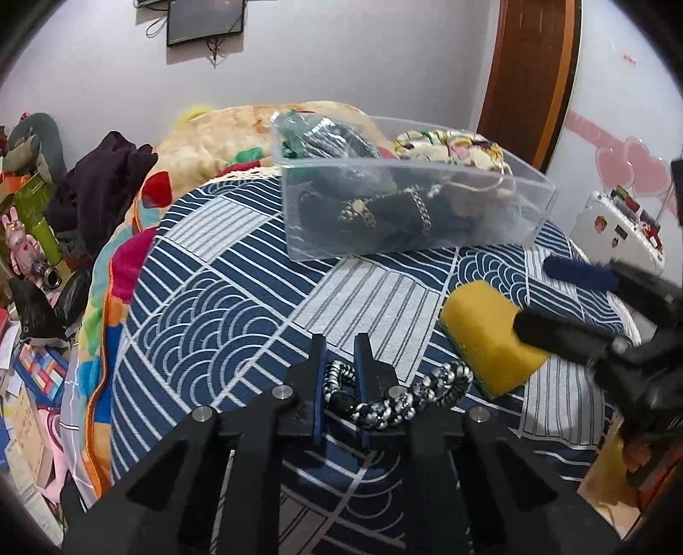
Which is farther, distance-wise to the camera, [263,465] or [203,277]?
[203,277]

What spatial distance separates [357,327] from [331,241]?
0.059m

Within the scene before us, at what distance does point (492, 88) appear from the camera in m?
1.476

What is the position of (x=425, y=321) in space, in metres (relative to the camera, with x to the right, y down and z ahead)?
(0.051, 0.027, 0.152)

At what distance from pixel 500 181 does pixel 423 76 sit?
1.888 metres

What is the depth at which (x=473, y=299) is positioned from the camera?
0.428 feet

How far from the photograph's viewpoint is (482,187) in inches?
6.36

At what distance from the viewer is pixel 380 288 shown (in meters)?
0.168

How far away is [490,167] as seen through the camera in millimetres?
160

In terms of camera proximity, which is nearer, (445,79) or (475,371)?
(475,371)

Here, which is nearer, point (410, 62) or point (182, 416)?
point (182, 416)

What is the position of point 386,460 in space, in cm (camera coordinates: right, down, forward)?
(2.0, 8.2, 9.4)

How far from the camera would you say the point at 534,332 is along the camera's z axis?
88 mm

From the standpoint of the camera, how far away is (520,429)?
0.101m

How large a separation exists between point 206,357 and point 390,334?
0.336 feet

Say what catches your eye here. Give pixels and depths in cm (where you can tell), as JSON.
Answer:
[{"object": "colourful blanket", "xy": [239, 132], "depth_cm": 56.0}, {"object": "black-and-white braided hair band", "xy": [409, 394]}, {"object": "blue patterned cloth", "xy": [222, 299], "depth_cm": 14.8}, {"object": "wooden door", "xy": [533, 72]}, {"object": "yellow sponge", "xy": [487, 337], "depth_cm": 11.3}, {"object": "clear plastic bin", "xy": [409, 205]}]

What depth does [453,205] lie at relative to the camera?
171 millimetres

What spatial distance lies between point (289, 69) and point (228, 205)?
1401 mm
